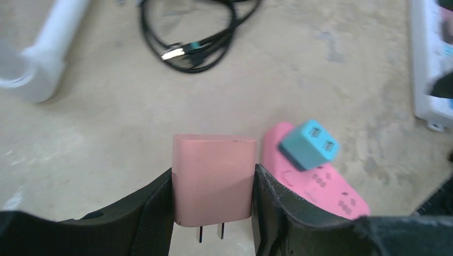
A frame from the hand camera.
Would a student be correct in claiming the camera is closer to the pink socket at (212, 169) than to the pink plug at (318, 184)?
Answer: yes
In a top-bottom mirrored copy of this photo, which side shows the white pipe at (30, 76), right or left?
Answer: left
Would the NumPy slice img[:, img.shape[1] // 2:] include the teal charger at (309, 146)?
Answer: yes
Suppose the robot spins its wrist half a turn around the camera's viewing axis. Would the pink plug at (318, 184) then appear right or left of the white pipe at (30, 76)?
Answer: left
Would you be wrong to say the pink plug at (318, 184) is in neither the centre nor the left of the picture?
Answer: no
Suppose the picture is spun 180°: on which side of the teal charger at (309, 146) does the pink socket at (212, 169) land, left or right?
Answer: right
